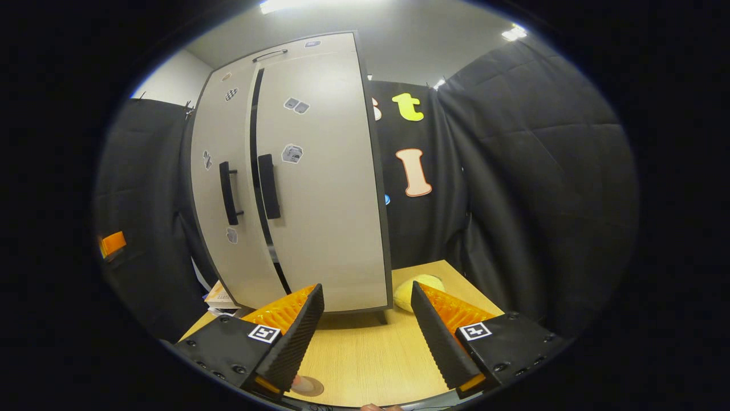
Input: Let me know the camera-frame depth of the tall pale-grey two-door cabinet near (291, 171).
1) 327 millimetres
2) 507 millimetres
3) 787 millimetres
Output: 1
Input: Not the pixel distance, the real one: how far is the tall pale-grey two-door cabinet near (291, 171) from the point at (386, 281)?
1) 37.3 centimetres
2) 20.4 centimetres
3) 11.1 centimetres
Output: 1
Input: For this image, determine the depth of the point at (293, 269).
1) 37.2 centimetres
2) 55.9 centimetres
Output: 1
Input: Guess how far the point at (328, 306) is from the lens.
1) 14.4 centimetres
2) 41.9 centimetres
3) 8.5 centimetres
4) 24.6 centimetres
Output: 2
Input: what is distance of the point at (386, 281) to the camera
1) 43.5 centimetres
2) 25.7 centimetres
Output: 1
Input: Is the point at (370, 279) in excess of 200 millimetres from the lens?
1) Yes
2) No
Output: 1
